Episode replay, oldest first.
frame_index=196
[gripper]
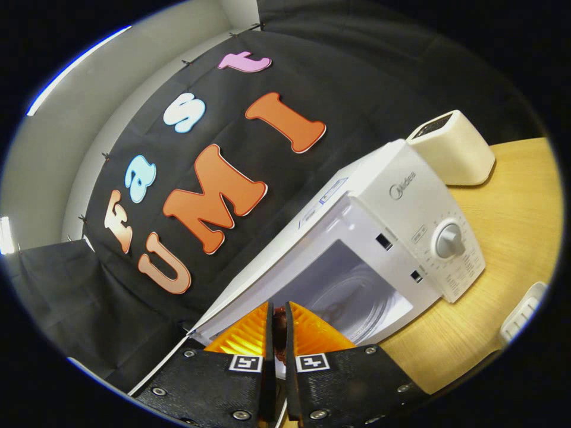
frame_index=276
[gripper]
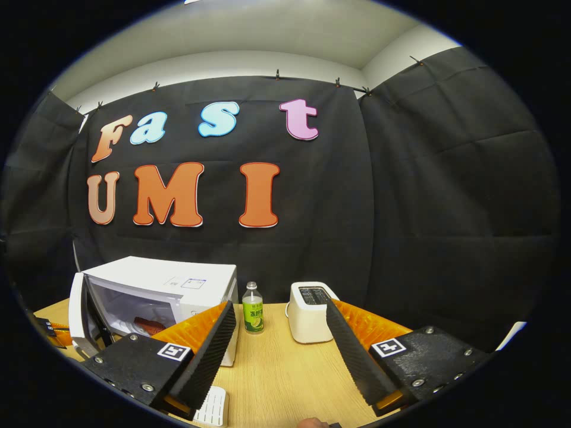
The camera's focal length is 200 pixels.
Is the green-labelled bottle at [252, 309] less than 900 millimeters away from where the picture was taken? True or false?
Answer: True.
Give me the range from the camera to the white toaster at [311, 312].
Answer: 419 millimeters.
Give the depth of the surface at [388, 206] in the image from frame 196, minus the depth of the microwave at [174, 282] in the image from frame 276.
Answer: -221 millimeters.
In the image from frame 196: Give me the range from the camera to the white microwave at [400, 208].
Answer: 142 millimeters.
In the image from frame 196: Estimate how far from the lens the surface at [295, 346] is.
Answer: 74 millimeters.
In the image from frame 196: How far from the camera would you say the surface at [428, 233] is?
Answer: 140 millimeters.
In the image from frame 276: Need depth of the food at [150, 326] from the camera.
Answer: 364 millimeters.
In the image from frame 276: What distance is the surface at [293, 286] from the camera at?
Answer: 582 millimeters.
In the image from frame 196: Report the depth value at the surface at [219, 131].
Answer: 644 millimeters.
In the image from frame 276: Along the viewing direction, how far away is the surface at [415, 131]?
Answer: 663 millimeters.
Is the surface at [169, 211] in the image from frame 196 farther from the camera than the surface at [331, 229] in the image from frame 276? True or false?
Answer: False.
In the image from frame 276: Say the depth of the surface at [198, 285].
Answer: 369 millimeters.
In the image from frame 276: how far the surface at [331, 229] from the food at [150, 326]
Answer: 822 millimeters.
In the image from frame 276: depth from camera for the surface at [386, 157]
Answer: 840 millimeters.
